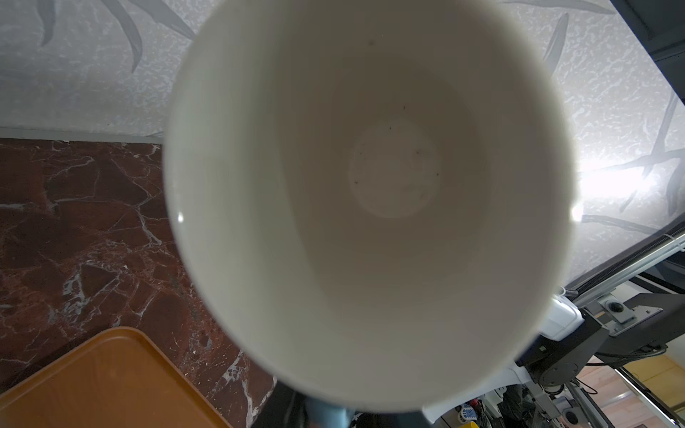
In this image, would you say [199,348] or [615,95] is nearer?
[199,348]

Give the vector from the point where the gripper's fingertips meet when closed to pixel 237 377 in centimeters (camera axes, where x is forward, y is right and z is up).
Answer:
(29.2, -16.6, -19.6)

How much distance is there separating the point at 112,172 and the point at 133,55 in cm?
20.5

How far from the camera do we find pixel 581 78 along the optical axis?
0.560 m

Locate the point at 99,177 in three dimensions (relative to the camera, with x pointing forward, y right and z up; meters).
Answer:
(0.419, -0.424, 0.059)

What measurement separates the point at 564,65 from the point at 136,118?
99.3 centimetres

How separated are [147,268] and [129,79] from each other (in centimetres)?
35.3

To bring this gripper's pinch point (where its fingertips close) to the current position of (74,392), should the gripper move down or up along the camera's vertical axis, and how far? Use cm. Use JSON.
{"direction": "down", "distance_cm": 12.4}

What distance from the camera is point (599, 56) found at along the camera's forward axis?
21.44 inches

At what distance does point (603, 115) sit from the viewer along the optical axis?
570 mm

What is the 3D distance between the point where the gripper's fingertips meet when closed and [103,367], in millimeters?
350

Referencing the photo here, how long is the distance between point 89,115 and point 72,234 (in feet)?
0.849

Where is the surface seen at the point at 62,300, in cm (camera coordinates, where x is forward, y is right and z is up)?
(28.8, -33.5, -9.8)

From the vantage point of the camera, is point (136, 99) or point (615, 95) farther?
point (615, 95)

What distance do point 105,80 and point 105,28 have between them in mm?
91

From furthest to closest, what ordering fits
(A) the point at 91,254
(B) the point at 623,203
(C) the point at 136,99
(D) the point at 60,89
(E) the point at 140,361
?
(B) the point at 623,203 > (C) the point at 136,99 > (D) the point at 60,89 > (A) the point at 91,254 > (E) the point at 140,361

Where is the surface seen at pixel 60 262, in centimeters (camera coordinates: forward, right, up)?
(30.9, -36.2, -5.9)

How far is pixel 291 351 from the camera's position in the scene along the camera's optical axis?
2.41 inches

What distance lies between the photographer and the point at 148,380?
30.0 centimetres

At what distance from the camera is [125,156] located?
1.603ft

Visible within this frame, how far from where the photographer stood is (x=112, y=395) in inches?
10.61

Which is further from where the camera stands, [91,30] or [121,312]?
[91,30]

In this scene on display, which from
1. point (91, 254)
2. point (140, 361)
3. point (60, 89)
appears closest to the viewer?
point (140, 361)

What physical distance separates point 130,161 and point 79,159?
0.265 feet

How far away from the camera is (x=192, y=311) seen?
0.396 m

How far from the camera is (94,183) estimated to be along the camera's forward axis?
405 mm

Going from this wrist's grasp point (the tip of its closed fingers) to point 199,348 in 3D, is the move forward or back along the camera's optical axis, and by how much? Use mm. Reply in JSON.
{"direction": "forward", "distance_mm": 276}
